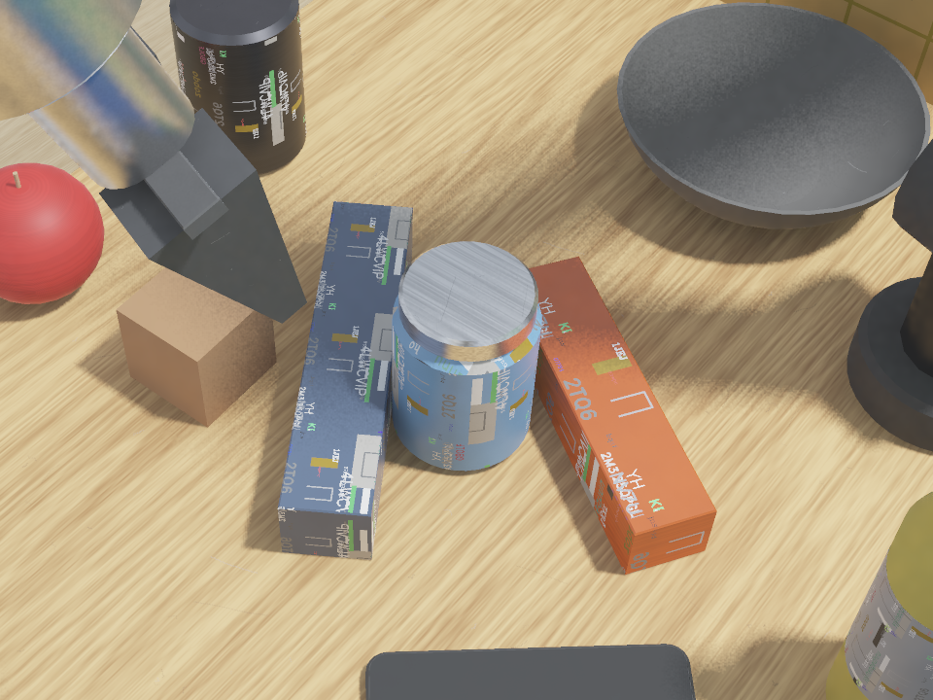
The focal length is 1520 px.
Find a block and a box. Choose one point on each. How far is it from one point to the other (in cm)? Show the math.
Block: at (194, 344), depth ≈ 77.9 cm
Box: at (346, 387), depth ≈ 78.4 cm
Offset in the image plane ≈ 8.0 cm
Depth offset = 78.4 − 77.9 = 0.5 cm
Straight-line distance = √(offset in the image plane² + depth offset²) = √(8.0² + 0.5²) = 8.0 cm
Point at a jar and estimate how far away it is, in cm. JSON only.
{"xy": [465, 355], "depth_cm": 72.7}
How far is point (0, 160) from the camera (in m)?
1.834
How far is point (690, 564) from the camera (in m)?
0.774
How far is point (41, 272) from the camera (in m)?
0.821
